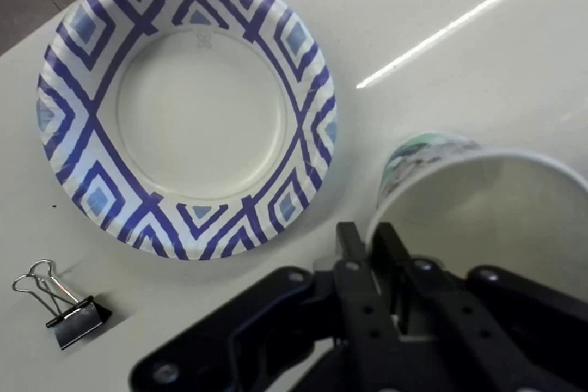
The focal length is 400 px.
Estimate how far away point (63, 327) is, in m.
0.25
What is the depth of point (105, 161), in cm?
22.5
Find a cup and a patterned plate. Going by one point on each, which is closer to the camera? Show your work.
Cup: pixel (482, 204), depth ≈ 19.4 cm
Patterned plate: pixel (187, 104), depth ≈ 23.3 cm
Compare the depths: 19.4 < 23.3
Closer to the camera: cup
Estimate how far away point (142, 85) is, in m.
0.23
